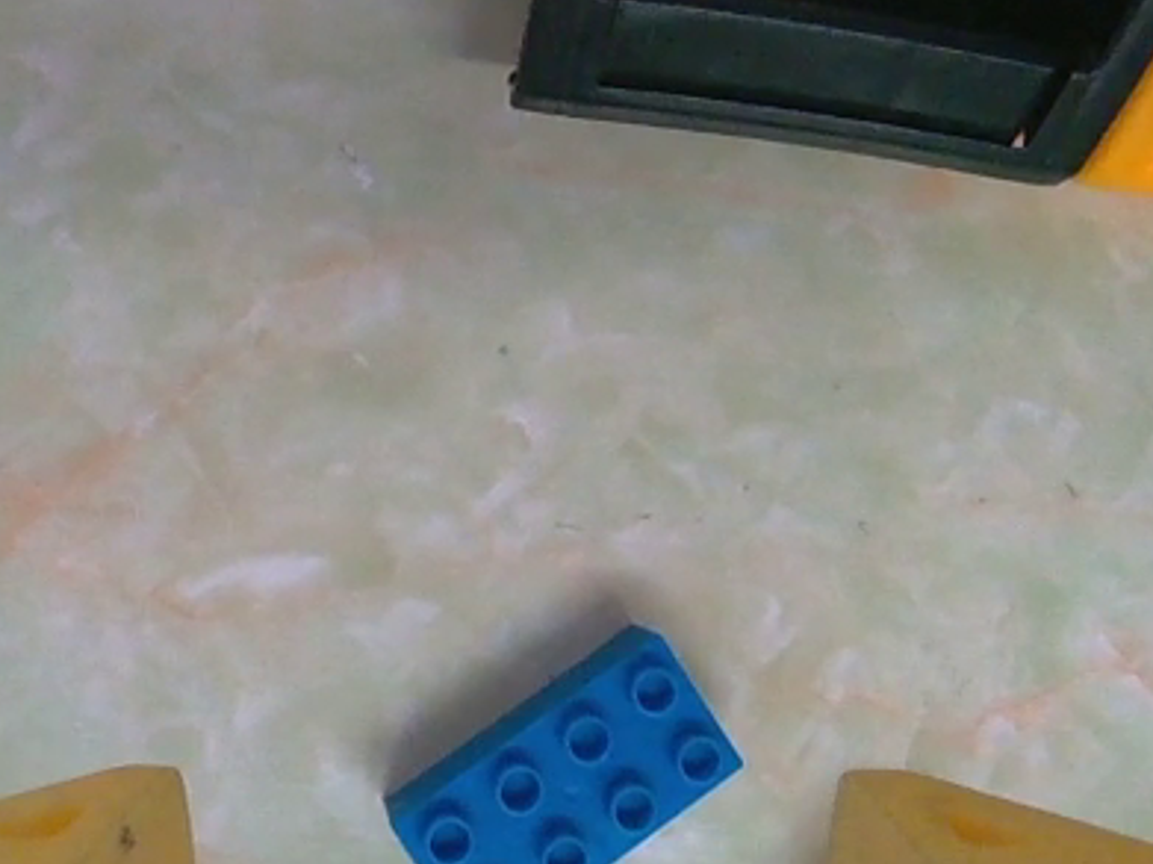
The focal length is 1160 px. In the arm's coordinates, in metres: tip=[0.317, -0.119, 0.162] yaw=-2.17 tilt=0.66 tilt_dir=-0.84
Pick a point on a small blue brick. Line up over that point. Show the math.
Small blue brick: at (617, 747)
Going straight down, the gripper lands at: (380, 625)
Offset right in the picture ≈ 0.045 m
Offset up in the picture ≈ -0.022 m
Picture right, in the arm's axes = (cos(yaw), sin(yaw)) = (cos(-2.17), sin(-2.17)) = (-0.564, -0.826)
Picture up, in the arm's axes = (-sin(yaw), cos(yaw)) = (0.826, -0.564)
Move = offset right × picture right + offset up × picture up = 0.045 × (-0.564, -0.826) + (-0.022) × (0.826, -0.564) = (-0.044, -0.025) m
New position = tip + move = (0.317, -0.119) + (-0.044, -0.025) = (0.273, -0.144) m
Length of the move = √((-0.044)² + (-0.025)²) = 0.051 m
Already lined up (within 0.02 m)? 0.051 ≥ 0.02, so no
